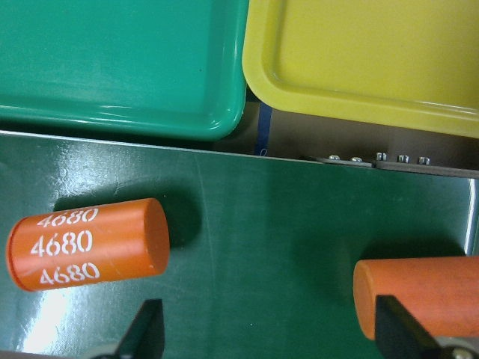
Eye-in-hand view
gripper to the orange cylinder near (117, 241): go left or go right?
left
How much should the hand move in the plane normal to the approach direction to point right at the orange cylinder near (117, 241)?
80 mm to the left and 20 mm up
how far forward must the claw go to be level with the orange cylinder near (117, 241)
about 33 mm
